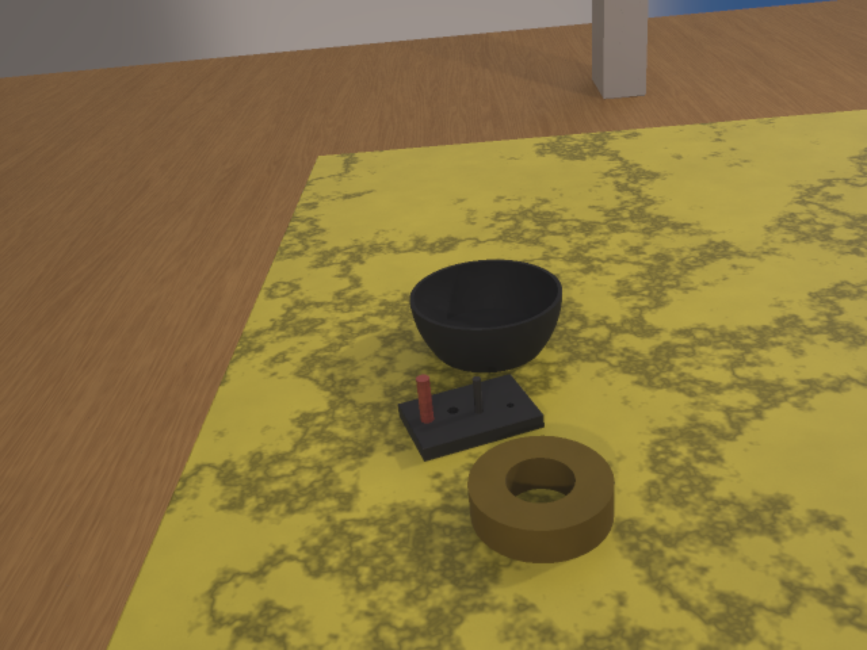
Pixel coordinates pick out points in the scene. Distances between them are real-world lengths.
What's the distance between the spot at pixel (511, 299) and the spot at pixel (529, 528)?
8.8 inches.
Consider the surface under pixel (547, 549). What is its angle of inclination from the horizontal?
90°.
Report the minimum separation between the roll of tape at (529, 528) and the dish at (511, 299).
3.2 inches.
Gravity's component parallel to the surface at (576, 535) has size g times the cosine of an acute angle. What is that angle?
0°.
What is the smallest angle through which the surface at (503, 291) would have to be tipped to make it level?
70°.
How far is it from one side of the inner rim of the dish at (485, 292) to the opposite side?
3.5 inches.
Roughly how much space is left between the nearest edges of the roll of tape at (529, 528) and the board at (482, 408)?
1.0 inches.
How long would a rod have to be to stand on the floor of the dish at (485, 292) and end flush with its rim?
1.2 inches.
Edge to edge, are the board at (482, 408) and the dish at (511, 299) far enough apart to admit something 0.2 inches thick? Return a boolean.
True
